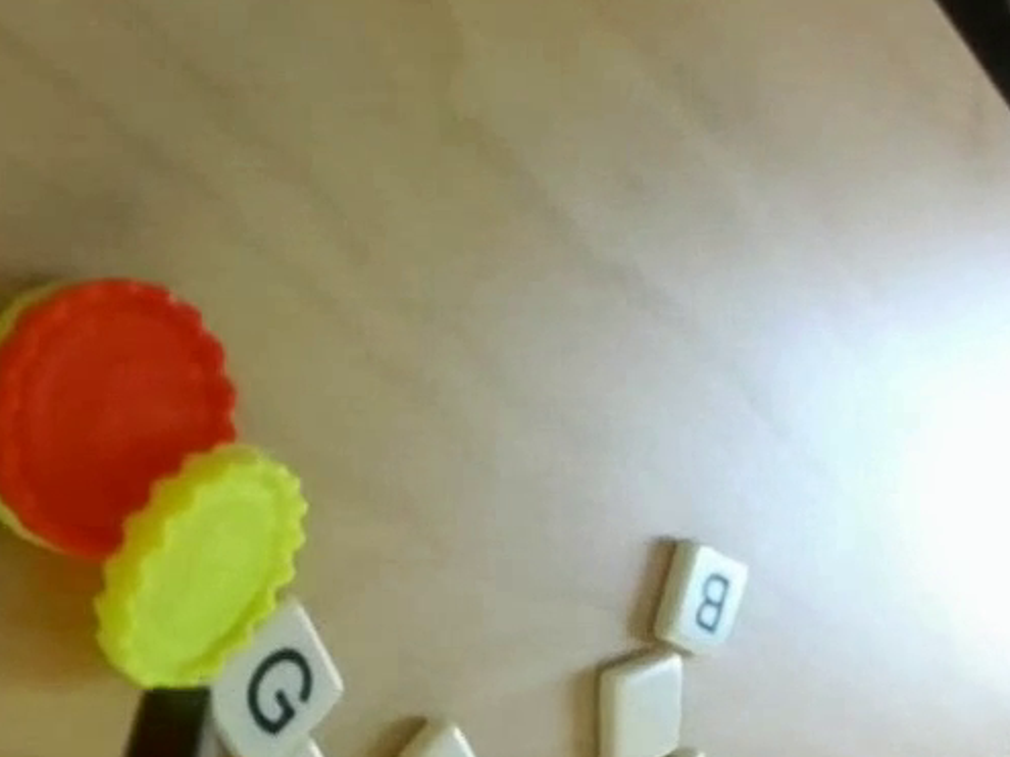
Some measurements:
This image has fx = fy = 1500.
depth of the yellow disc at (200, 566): 175 mm
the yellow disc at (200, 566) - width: 31 mm
